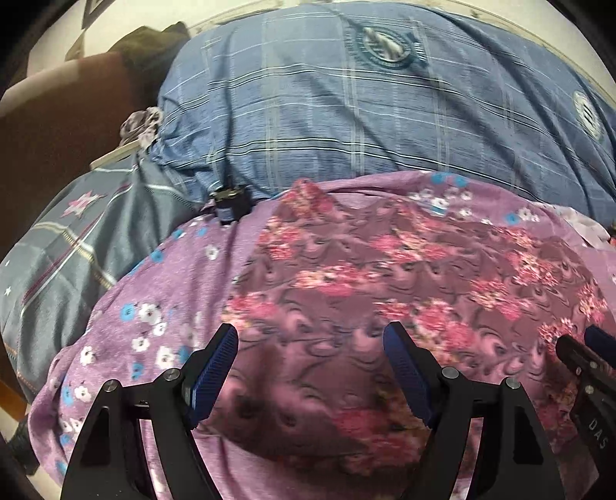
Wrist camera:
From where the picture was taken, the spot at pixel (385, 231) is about 23.0 cm away.
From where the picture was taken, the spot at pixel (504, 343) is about 12.6 cm away.
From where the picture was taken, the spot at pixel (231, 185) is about 40.4 cm away.
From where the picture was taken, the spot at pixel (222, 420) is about 11.4 cm away.
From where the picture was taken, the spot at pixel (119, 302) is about 20.9 cm away.
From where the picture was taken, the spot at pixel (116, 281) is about 23.6 cm away.
